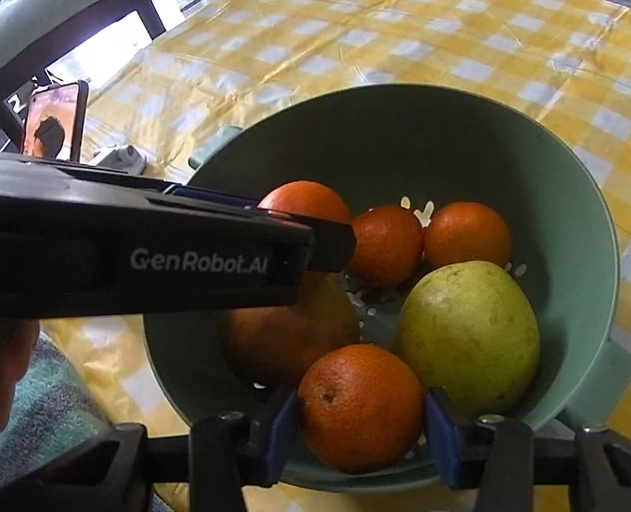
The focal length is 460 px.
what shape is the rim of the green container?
The rim is round.
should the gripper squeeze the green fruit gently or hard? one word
Gently
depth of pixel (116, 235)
7.2 centimeters
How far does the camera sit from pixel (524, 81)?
33.5 centimeters
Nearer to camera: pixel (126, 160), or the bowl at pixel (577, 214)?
the bowl at pixel (577, 214)
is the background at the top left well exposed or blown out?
The bright patch at the top left is blown out to white.
